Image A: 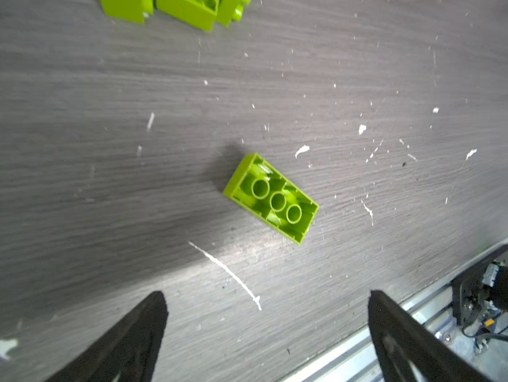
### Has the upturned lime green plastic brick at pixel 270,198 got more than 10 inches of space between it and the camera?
no

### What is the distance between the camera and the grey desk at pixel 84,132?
It's roughly 4.6 inches from the lens.

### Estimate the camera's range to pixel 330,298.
Looks like 7.8 inches.

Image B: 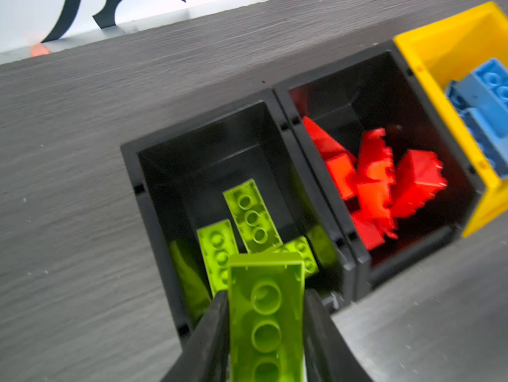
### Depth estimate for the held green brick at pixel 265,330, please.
Roughly 3.2 inches from the viewpoint.

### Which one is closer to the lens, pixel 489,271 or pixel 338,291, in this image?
Should be pixel 338,291.

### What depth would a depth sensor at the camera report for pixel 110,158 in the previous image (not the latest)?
Looks like 4.8 inches.

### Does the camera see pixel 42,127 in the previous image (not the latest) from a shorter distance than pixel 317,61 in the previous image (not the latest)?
yes

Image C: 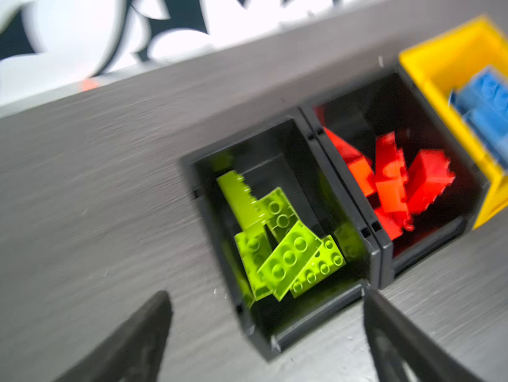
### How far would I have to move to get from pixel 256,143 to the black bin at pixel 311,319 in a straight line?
Straight line: 6.3 inches.

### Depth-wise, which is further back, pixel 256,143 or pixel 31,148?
That would be pixel 31,148.

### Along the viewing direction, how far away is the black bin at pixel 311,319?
Looks like 7.4 inches.

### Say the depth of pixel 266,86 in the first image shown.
Pixel 266,86 in the first image shown sits about 6.2 inches away.

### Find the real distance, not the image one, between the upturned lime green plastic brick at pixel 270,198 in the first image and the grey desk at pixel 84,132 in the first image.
Around 4.3 inches, point to point.

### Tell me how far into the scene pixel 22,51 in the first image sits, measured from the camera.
Roughly 4.1 inches from the viewpoint.

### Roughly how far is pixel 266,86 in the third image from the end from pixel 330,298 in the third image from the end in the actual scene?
Best guess: 7.1 inches.

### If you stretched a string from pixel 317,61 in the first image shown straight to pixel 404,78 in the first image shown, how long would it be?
Around 4.7 inches.

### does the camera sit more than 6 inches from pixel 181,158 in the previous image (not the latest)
yes

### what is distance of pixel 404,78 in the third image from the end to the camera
Roughly 8.7 inches from the viewpoint.

